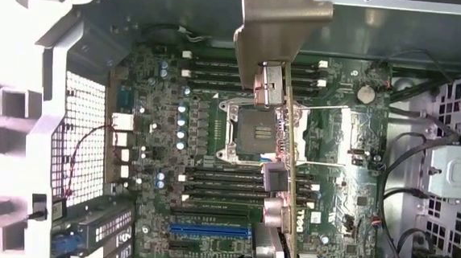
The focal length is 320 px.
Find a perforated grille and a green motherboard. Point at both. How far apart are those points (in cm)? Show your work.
Perforated grille: at (85, 116), depth ~ 28.2 cm
Green motherboard: at (197, 186), depth ~ 36.0 cm
Gap in the image plane ~ 10.9 cm
Depth gap = 36.0 - 28.2 = 7.8 cm
Total distance = sqrt(gap in the image plane**2 + depth gap**2) = sqrt(10.9**2 + 7.8**2) = 13.4 cm
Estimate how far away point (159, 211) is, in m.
0.368
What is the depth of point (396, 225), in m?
0.387
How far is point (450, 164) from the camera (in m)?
0.286
